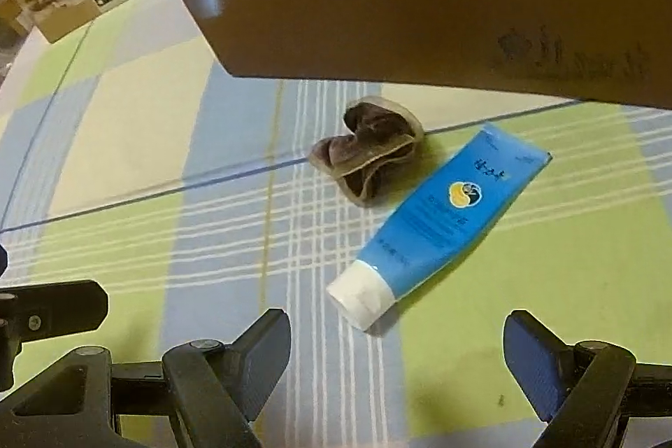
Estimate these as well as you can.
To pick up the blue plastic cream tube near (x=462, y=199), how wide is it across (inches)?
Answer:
1.7
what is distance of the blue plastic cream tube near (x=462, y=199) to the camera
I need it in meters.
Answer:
0.280
